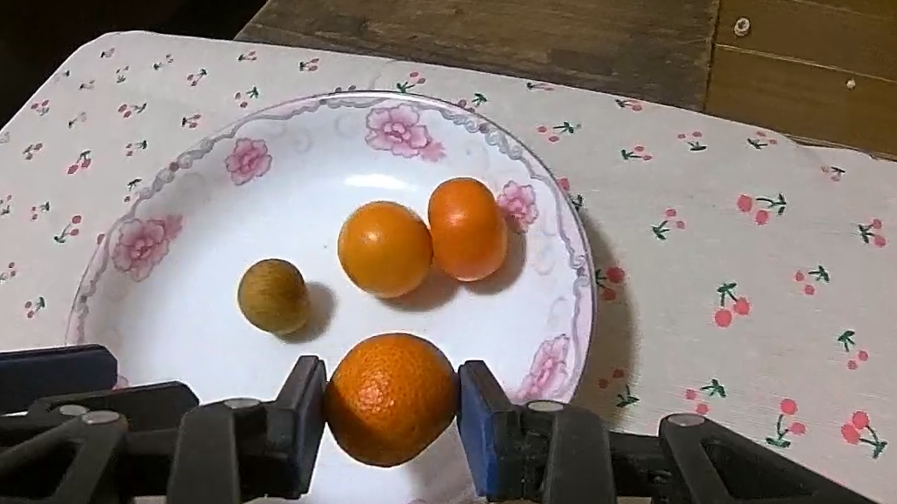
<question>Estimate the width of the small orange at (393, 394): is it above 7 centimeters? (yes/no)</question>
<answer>No</answer>
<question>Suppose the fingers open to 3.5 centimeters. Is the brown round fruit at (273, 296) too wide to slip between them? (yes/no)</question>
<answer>No</answer>
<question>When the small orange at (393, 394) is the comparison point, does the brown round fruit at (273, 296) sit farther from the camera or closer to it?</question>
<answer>Farther</answer>
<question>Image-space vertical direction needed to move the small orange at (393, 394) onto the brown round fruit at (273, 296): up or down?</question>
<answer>Up</answer>
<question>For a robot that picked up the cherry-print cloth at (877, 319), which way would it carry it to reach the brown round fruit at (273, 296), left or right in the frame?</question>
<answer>Left</answer>
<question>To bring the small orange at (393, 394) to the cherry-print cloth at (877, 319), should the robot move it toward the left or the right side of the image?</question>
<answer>Right</answer>
